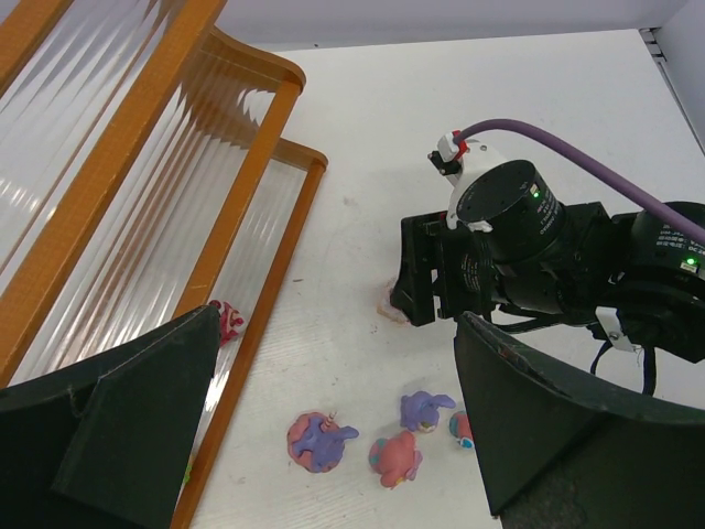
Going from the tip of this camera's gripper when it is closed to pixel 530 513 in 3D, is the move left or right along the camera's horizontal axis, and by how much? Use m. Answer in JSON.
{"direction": "right", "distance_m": 0.041}

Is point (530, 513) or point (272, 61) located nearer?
point (530, 513)

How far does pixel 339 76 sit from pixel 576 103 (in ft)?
1.30

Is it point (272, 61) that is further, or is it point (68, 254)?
point (272, 61)

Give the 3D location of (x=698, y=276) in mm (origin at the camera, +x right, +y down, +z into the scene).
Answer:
(189, 4, 232)

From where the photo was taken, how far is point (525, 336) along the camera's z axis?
56.5 centimetres

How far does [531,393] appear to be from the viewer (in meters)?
0.09

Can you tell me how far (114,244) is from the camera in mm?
507

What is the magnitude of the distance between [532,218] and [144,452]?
24.2cm

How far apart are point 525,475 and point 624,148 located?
77.4 cm

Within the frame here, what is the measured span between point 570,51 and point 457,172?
0.57 metres

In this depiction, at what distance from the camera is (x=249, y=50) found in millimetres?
428

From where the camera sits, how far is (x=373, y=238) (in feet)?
1.89

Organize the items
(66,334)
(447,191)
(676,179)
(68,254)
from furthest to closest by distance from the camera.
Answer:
1. (676,179)
2. (447,191)
3. (66,334)
4. (68,254)

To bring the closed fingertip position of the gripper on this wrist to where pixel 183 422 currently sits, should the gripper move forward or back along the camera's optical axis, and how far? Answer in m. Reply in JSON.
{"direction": "back", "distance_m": 0.030}

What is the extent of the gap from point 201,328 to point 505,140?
25.12 inches

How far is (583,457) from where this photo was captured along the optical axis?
0.07 m

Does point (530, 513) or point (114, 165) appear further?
point (114, 165)

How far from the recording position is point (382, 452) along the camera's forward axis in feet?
1.48

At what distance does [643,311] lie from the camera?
0.799 feet

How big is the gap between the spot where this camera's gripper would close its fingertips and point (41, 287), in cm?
16.8

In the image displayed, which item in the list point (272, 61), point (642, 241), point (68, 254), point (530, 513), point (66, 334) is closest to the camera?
point (530, 513)

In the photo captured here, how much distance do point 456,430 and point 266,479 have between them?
0.721 feet

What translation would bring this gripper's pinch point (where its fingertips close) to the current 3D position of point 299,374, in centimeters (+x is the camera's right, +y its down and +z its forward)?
(-5.5, 10.5, 35.6)

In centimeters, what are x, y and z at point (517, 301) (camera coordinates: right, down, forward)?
(12.6, 2.4, 32.7)

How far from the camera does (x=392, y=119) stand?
64.0 centimetres

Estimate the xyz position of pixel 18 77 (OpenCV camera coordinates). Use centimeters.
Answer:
(-21.1, -12.2, 27.3)
